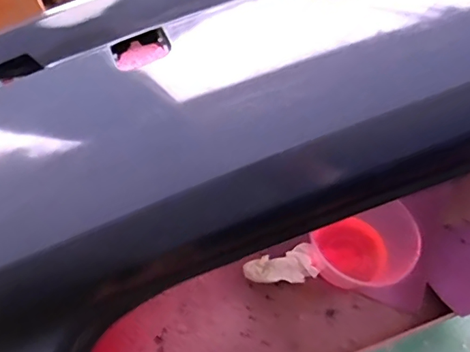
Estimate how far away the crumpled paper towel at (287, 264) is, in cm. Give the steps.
Opposite edges: (244, 276), (316, 252)
Real size: about 8.6 cm
Size in the image = sqrt((316 - 244)^2 + (276 - 252)^2) = 76 px
Focal length: about 480 px
Depth = focal length * real size / size in the image = 480 * 8.6 / 76 = 54.3 cm
